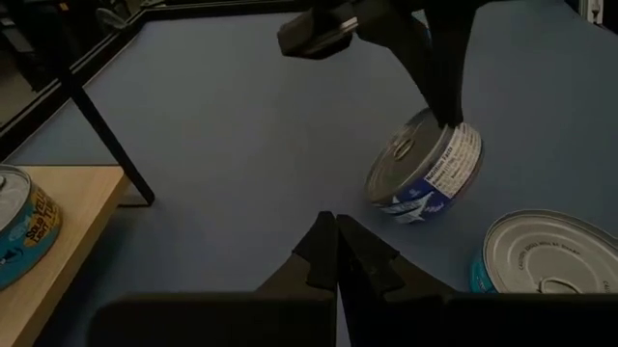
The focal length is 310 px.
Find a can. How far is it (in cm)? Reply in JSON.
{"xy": [426, 167], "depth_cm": 18.8}
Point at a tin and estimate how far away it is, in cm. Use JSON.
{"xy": [31, 218], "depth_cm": 18.9}
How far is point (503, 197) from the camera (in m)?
0.258
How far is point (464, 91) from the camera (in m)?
0.362
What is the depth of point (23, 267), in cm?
18.8
